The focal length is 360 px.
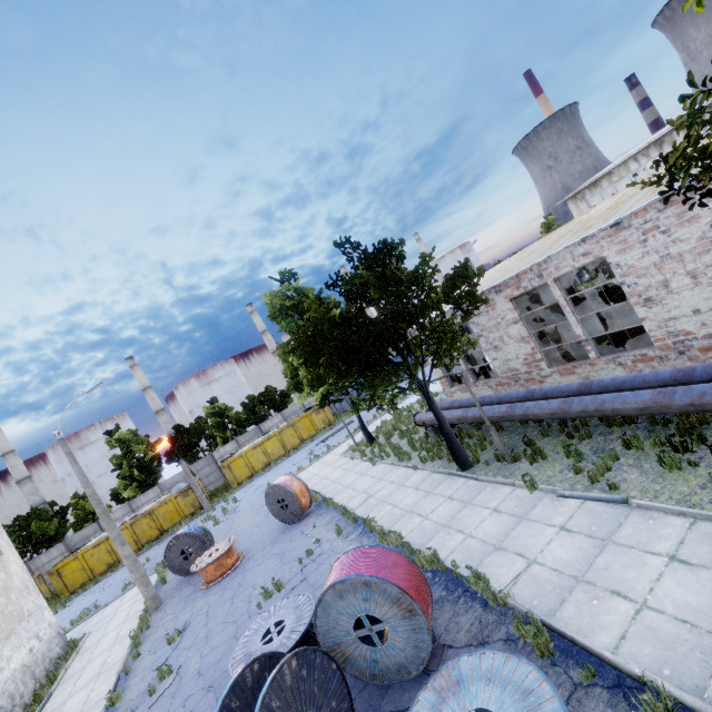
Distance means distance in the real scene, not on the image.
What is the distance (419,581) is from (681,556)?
4198mm

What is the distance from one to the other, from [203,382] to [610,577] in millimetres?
70571

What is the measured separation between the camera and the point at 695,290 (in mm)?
9117

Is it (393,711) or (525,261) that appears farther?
(525,261)

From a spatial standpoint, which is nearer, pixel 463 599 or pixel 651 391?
pixel 463 599

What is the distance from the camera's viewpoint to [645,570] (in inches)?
227

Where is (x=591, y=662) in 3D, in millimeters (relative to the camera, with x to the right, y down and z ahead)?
(3287, 4281, 4973)

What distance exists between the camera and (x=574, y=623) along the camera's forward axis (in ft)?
18.3

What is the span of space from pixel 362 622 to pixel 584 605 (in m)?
3.80

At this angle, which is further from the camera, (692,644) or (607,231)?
(607,231)

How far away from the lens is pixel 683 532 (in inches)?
237

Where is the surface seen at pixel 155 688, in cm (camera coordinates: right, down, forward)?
(-556, 920, 986)

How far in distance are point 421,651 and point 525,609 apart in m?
1.92

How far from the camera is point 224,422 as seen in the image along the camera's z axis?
42094mm

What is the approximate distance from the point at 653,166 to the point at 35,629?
59.7 meters

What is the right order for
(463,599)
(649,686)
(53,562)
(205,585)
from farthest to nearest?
(53,562) > (205,585) > (463,599) > (649,686)

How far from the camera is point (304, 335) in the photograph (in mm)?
12102

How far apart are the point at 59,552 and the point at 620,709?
44.3 m

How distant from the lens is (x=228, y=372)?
7119cm

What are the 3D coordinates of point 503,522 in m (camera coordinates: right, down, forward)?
(3.61, 4.07, 8.71)

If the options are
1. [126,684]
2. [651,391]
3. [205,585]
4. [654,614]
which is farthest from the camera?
[205,585]

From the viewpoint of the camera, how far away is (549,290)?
1547cm

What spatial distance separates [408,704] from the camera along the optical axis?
225 inches
